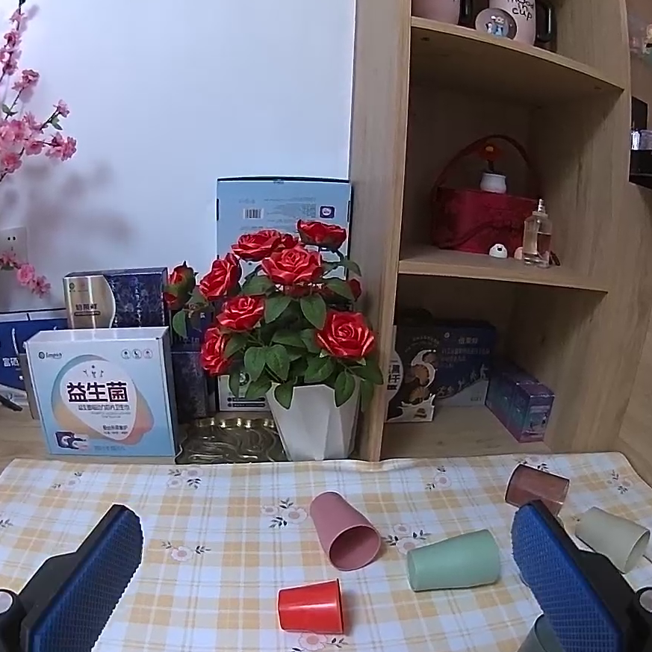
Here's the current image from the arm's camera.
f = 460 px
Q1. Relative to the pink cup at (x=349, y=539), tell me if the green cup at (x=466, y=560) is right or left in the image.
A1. right

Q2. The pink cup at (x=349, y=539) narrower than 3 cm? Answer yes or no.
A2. no

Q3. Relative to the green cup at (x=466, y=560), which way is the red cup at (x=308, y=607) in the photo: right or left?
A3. left

